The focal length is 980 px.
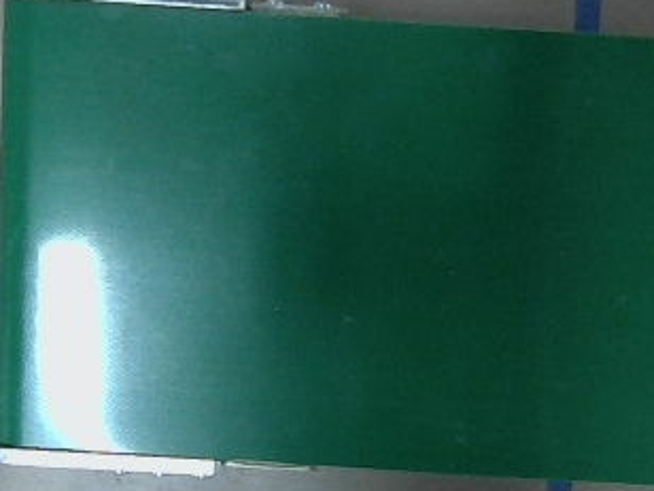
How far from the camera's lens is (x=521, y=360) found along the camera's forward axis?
33.4cm

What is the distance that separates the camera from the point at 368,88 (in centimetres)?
32.7

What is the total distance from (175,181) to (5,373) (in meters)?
0.09

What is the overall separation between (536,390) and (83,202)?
6.49 inches

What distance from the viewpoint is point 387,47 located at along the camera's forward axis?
0.33 meters

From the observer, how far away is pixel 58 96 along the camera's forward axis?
323 millimetres

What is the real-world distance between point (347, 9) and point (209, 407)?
0.548 feet

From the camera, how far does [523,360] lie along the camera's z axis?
0.33 meters

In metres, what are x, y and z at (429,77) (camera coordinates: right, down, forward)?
(0.034, -0.055, 0.327)

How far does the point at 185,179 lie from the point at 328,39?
0.07 m

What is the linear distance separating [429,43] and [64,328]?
15.4 centimetres

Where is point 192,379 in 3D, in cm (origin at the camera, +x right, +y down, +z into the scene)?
(-4.6, 4.5, 33.0)

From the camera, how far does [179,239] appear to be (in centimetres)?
32.8

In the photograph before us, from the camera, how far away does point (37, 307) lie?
12.85 inches

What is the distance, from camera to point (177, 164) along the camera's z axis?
32.7 cm

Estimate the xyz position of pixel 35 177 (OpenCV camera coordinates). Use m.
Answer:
(-0.097, -0.023, 0.325)

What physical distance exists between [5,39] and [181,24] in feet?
0.19

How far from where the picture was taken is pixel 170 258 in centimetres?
32.8
